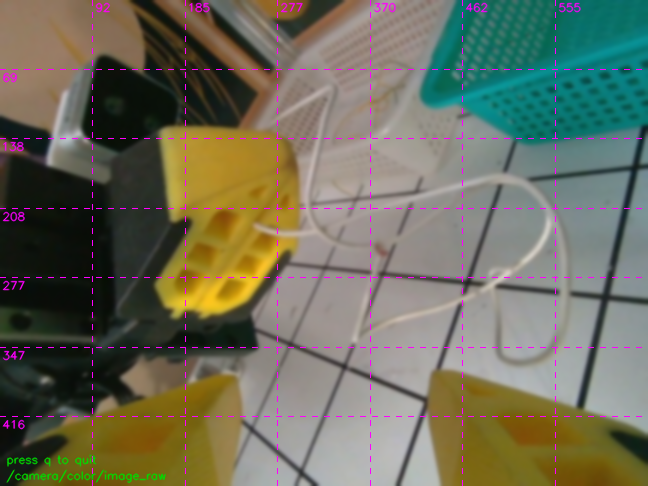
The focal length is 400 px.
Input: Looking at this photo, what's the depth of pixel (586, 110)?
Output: Pixel (586, 110) sits about 11.1 in away.
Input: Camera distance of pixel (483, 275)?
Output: Maybe 12.7 in.
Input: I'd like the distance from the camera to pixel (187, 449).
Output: 2.4 in, roughly.
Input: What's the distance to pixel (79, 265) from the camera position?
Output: Around 5.4 in.
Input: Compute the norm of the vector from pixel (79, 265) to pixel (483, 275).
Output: 11.2 in
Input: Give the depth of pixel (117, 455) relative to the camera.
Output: Pixel (117, 455) sits about 2.4 in away.
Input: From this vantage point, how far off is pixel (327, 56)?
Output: It's 25.1 in away.
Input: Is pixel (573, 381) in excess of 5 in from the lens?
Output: yes
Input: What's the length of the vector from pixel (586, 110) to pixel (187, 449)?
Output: Just about 13.0 in.
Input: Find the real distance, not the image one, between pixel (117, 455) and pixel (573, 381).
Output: Around 10.3 in, point to point.
